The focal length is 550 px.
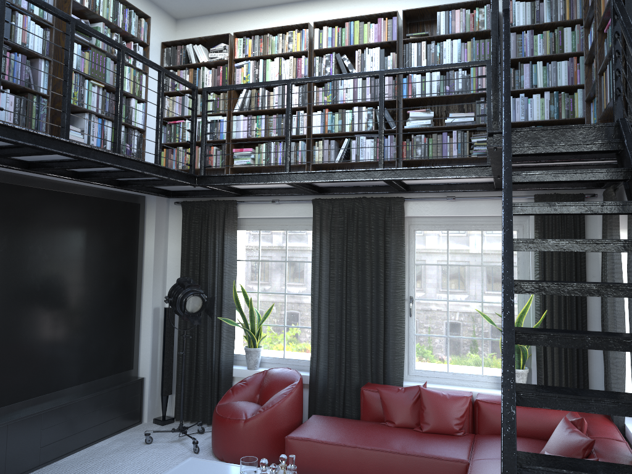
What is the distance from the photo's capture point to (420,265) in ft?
17.7

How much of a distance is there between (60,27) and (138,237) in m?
2.28

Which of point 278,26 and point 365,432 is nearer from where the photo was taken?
point 365,432

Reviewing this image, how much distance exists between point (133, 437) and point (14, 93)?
3354 millimetres

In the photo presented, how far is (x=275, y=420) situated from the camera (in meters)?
4.70

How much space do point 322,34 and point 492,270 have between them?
2.85m

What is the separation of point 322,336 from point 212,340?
1239mm

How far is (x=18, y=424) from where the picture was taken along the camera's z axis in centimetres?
434

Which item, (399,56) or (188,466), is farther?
(399,56)

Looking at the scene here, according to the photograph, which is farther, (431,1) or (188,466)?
(431,1)

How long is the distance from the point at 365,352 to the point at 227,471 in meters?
1.79

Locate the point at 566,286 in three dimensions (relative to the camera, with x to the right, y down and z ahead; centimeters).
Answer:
(97, 28, 213)

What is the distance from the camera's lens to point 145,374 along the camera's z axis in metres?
5.87

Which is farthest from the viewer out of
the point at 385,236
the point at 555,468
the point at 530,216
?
the point at 385,236

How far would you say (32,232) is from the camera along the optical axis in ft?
15.0

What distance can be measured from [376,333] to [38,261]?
3078mm

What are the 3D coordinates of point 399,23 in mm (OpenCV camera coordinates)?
(810, -1854, 5299)

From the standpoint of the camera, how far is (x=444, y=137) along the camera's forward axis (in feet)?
16.4

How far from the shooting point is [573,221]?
472cm

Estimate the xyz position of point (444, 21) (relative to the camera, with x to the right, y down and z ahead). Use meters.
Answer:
(1.20, -1.80, 5.09)

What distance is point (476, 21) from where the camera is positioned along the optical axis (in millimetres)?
4978

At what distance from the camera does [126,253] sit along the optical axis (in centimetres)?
571

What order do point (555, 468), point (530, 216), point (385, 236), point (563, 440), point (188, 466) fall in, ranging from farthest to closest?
point (385, 236)
point (530, 216)
point (188, 466)
point (563, 440)
point (555, 468)
